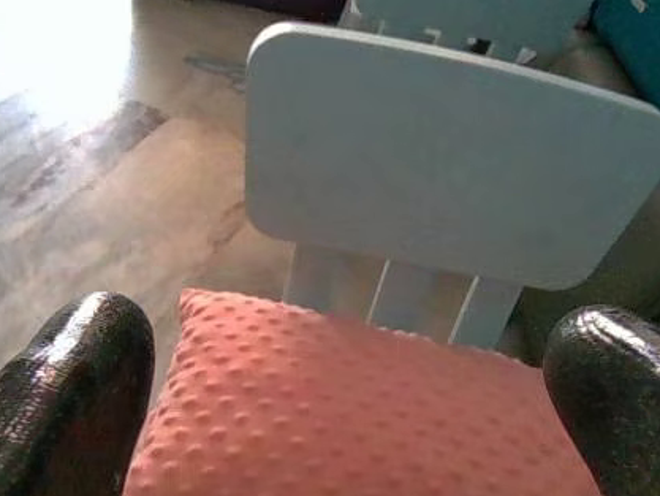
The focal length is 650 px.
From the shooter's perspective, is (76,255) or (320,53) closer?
(320,53)

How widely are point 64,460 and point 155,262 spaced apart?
3.612 ft

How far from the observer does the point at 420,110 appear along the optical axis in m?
0.53

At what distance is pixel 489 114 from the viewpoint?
0.53 meters

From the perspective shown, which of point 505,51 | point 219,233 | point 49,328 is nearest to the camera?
point 49,328

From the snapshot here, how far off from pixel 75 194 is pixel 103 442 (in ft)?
4.00

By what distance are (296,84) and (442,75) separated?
115 mm

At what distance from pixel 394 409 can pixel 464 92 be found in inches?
10.11

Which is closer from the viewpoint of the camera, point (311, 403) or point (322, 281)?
point (311, 403)

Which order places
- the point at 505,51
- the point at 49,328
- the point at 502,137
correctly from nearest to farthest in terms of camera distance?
1. the point at 49,328
2. the point at 502,137
3. the point at 505,51

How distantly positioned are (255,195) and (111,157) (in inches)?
32.59

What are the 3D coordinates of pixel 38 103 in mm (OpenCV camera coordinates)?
(-617, -304, 1363)

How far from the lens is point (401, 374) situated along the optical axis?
20.17 inches

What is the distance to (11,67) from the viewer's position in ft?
4.69

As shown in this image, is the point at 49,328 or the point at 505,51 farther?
the point at 505,51

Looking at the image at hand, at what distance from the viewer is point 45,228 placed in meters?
1.13

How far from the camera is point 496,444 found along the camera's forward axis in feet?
1.57

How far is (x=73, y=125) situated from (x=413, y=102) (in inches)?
40.11

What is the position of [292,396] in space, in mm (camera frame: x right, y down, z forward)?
(-29, 113, 478)

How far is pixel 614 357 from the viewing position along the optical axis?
8.6 cm

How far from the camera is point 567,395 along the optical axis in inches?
3.78

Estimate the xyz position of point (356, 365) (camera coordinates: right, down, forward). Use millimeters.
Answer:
(22, 95, 514)

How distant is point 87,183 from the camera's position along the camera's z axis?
123.1 cm
